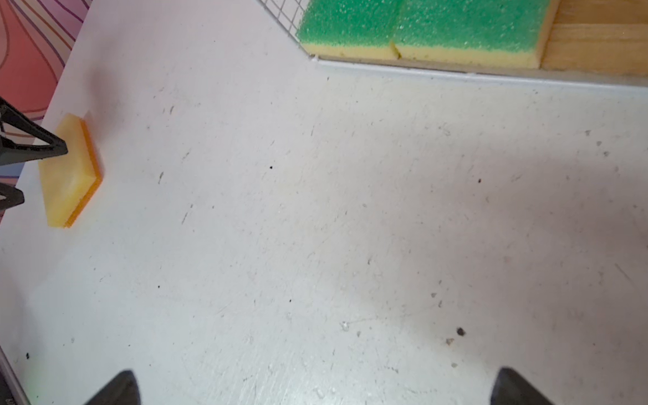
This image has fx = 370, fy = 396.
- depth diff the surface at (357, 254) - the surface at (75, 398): -4.3 inches
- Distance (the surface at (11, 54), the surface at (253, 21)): 17.5 inches
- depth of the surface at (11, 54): 20.4 inches
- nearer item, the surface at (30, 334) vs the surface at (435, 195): The surface at (435, 195)
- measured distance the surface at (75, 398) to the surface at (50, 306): 4.2 inches
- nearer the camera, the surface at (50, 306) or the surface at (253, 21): The surface at (253, 21)
